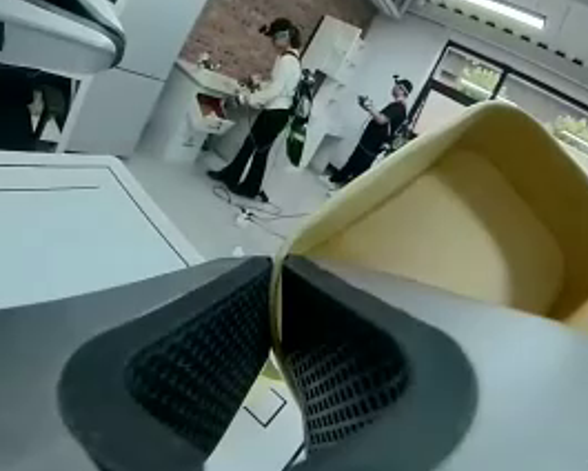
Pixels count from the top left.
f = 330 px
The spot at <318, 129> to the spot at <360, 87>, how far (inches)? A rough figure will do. 54in
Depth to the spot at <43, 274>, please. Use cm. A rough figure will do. 47cm
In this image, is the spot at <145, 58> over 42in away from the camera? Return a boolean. true
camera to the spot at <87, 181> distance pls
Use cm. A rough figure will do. 69cm
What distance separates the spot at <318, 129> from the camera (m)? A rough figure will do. 3.99m
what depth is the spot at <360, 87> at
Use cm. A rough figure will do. 470cm
